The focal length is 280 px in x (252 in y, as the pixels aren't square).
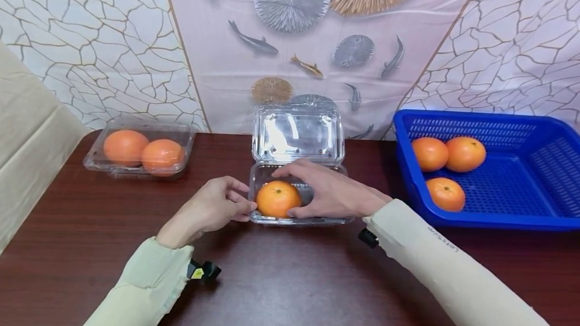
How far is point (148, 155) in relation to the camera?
505 mm

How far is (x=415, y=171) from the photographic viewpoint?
45.2cm

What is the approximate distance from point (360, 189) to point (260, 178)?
0.690 feet

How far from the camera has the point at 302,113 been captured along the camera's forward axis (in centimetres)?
56.5

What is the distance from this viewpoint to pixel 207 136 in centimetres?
63.7

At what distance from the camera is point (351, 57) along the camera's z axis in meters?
0.459

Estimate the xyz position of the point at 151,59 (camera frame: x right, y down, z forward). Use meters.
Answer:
(-0.225, -0.187, 0.452)

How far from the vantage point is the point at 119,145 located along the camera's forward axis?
51.8cm

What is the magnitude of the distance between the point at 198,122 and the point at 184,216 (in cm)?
32.2

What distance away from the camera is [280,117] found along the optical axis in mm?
570

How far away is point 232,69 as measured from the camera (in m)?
0.481

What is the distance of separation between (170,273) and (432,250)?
0.305m

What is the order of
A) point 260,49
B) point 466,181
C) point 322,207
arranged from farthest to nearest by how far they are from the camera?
point 466,181, point 260,49, point 322,207

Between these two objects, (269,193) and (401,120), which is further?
(401,120)

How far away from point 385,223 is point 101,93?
0.552 metres

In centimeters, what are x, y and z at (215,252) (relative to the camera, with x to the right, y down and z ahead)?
(-12.2, 16.4, 45.6)

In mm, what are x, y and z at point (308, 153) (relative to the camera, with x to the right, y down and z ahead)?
(36, -20, 547)

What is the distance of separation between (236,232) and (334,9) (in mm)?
406

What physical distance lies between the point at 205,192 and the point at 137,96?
291 millimetres

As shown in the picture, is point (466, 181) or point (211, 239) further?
point (466, 181)

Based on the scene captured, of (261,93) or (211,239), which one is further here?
(261,93)

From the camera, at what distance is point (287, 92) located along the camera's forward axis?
20.95 inches

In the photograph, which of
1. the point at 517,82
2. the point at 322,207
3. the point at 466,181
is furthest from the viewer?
the point at 466,181
